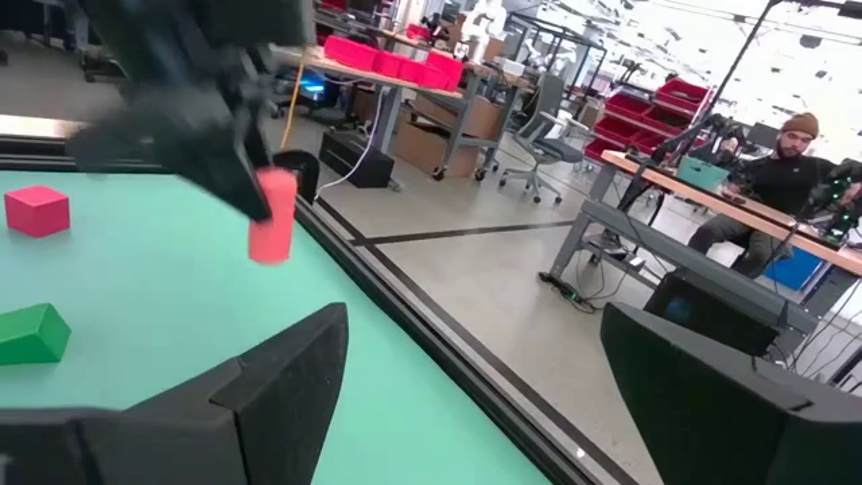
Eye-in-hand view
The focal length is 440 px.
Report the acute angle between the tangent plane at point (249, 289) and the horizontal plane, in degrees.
0
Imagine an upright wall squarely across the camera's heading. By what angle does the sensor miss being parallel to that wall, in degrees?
26
